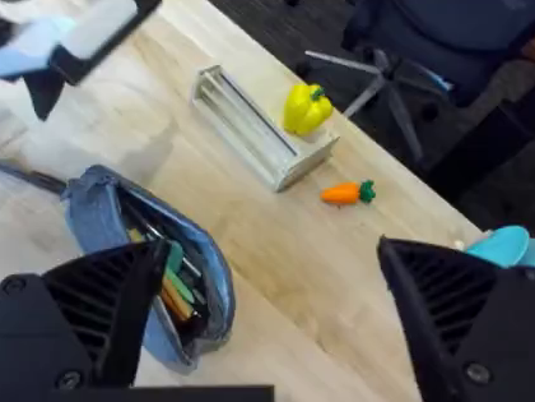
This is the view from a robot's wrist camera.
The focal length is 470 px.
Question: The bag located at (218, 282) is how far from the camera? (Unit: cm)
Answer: 47.7

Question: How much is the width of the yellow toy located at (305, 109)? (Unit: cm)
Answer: 6.2

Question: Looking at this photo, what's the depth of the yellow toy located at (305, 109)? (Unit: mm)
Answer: 574

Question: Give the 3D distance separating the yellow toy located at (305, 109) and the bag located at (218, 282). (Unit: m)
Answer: 0.242

